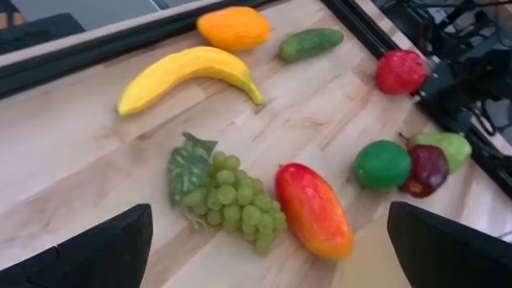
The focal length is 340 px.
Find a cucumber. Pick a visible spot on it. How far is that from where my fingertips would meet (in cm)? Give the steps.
Where the fingertips would meet: at (271, 219), depth ≈ 11.0 cm
Cucumber: at (312, 42), depth ≈ 54.5 cm
Forward = object depth − fingertip depth = 54.5 − 11.0 = 43.5 cm
Right of the fingertips ≈ 10.7 cm
Down from the fingertips ≈ -21.0 cm
Distance = √(forward² + right² + down²) = √(43.5² + 10.7² + (-21.0)²) = 49.5 cm
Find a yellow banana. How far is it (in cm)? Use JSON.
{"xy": [200, 62], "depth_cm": 40.8}
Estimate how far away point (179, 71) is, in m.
0.389
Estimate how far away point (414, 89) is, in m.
0.621
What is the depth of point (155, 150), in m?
0.359
